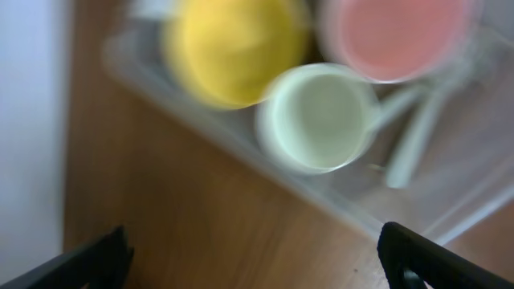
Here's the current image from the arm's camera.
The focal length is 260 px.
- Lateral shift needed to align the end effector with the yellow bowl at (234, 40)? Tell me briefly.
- Around 0.023 m to the left.
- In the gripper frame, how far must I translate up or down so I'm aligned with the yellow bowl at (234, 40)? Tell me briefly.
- It's 0.051 m up in the gripper's frame.
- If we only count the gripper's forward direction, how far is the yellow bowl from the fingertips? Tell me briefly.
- 0.212 m.
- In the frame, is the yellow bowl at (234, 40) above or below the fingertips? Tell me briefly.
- The yellow bowl at (234, 40) appears above the fingertips in the frame.
